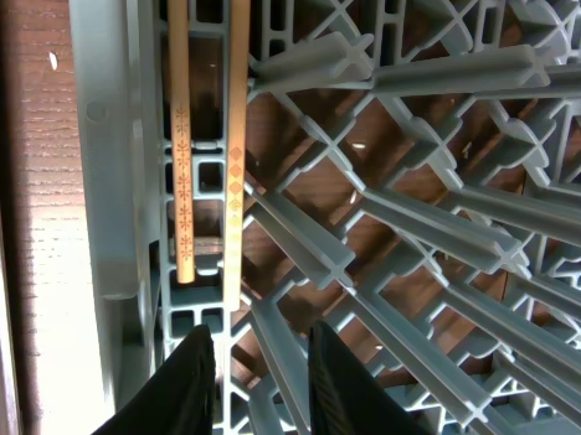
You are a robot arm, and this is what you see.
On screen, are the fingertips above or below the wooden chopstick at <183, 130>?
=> below
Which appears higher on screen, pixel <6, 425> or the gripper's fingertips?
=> the gripper's fingertips
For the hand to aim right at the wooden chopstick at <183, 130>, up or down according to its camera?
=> up
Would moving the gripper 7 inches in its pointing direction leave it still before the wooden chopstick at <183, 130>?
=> no
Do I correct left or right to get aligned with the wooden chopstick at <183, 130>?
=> left
